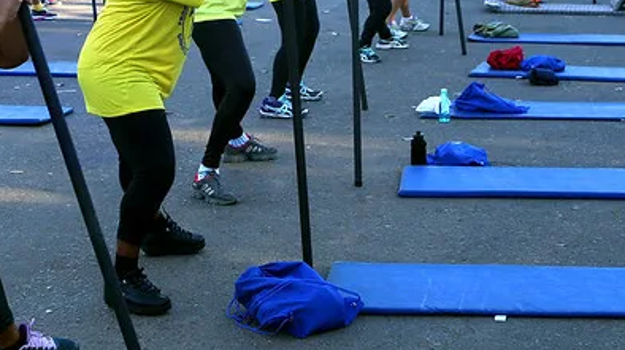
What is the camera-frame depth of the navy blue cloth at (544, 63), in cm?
1027.3
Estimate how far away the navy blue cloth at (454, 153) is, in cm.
724.2
